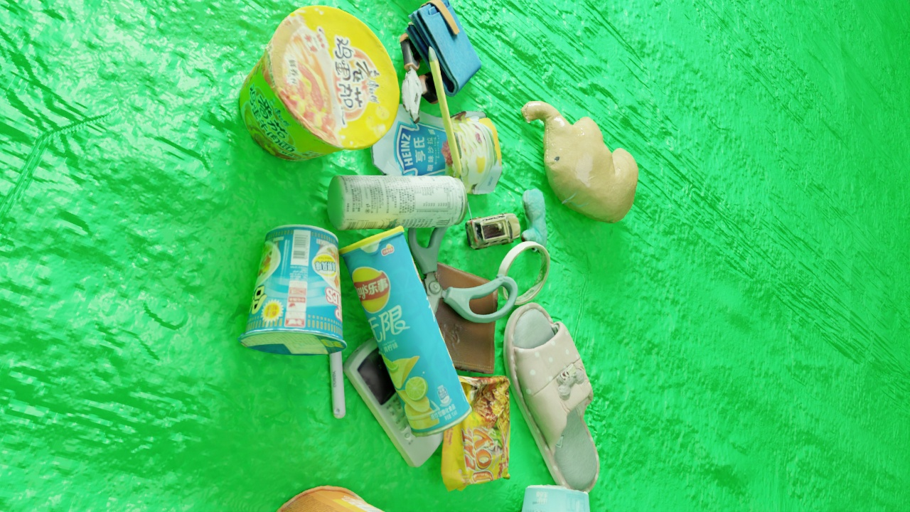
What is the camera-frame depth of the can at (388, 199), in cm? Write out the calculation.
Edges: (327, 202), (466, 202)
Actual size across the view ~ 15.2 cm
Apparent size = 466 - 327 = 139 px
Focal length ~ 650 px
Depth = focal length * actual size / apparent size = 650 * 15.2 / 139 = 71.1 cm
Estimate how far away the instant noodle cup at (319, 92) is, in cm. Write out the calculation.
Edges: (239, 94), (399, 94)
Actual size across the view ~ 15.9 cm
Apparent size = 399 - 239 = 160 px
Depth = focal length * actual size / apparent size = 650 * 15.9 / 160 = 64.6 cm
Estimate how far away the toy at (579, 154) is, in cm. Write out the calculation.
Edges: (521, 108), (630, 207)
Actual size across the view ~ 21.5 cm
Apparent size = sqrt((630 - 521)**2 + (207 - 108)**2) = 147 px
Depth = focal length * actual size / apparent size = 650 * 21.5 / 147 = 95.1 cm
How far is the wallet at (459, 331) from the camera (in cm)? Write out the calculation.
Edges: (467, 272), (463, 371)
Actual size across the view ~ 11.9 cm
Apparent size = sqrt((467 - 463)**2 + (371 - 272)**2) = 99 px
Depth = focal length * actual size / apparent size = 650 * 11.9 / 99 = 78.1 cm
